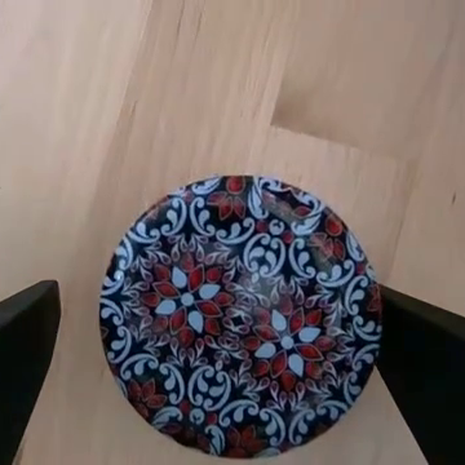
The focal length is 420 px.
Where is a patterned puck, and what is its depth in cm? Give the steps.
Location: (242, 297)
Opposite edges: (100, 316), (380, 316)
Span in pixels = 380 - 100 = 280 px
Actual span ≈ 6.0 cm
Depth = focal length * actual span / span in pixels = 420 * 6.0 / 280 = 9.0 cm
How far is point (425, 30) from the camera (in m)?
0.13
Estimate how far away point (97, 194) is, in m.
0.13
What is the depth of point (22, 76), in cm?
13.4
